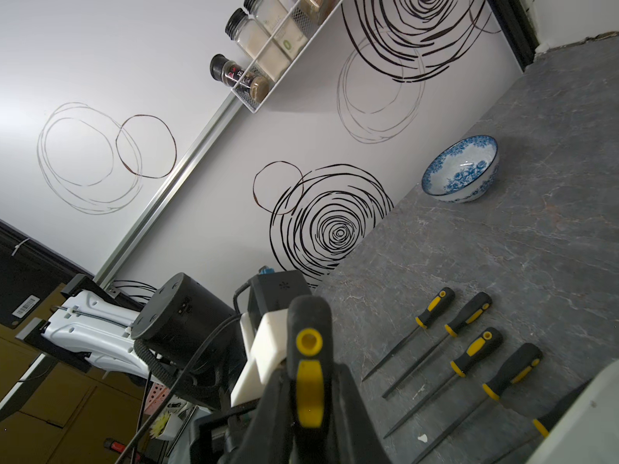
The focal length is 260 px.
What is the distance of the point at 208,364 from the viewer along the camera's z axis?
0.682 feet

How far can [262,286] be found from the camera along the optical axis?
0.130m

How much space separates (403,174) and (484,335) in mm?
422

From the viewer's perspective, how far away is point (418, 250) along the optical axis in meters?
0.449

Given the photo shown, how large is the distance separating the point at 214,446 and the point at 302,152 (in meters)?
0.520

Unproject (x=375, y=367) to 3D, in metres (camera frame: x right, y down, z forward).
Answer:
(0.094, 0.181, 0.372)

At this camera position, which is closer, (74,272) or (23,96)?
(23,96)

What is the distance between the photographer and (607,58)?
0.392m

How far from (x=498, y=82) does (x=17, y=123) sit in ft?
3.245

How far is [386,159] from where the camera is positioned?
613 millimetres

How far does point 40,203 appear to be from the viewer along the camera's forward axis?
0.544 meters

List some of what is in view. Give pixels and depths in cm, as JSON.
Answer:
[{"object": "black-and-yellow handle", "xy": [308, 386], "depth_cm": 7.1}]

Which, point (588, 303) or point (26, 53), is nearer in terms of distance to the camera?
point (588, 303)

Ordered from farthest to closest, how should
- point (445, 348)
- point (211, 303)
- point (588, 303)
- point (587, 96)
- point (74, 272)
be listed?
point (74, 272)
point (587, 96)
point (445, 348)
point (588, 303)
point (211, 303)

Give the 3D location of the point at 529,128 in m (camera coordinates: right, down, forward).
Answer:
(0.362, -0.160, 0.428)

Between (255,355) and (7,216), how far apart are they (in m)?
0.746

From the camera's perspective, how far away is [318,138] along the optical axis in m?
0.578

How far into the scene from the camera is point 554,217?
0.313 meters
